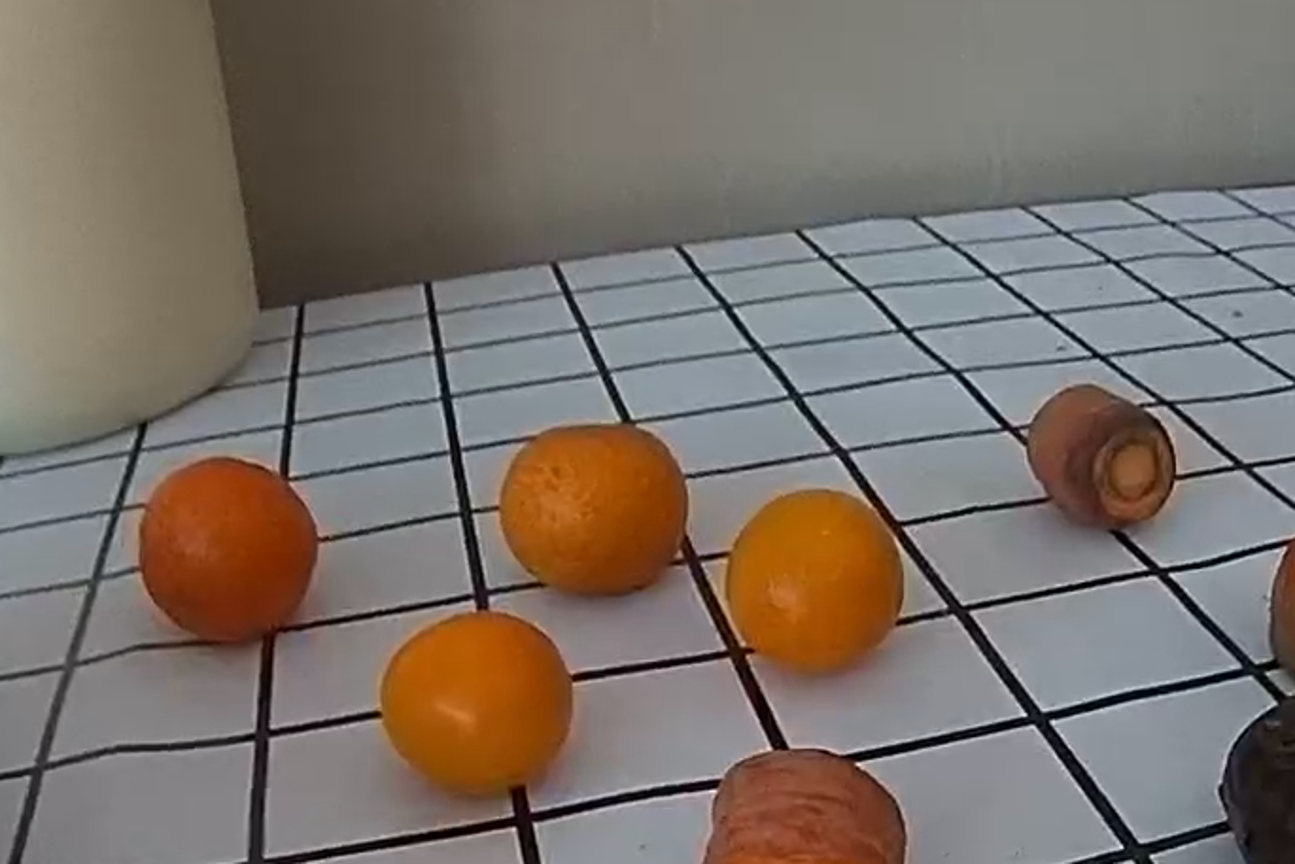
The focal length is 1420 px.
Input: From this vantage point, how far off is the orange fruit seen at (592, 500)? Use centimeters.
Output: About 29 cm
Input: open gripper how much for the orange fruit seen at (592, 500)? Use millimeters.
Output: About 40 mm
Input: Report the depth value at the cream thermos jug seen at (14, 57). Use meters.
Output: About 0.35 m
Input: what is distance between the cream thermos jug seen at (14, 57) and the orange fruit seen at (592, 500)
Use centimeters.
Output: About 23 cm
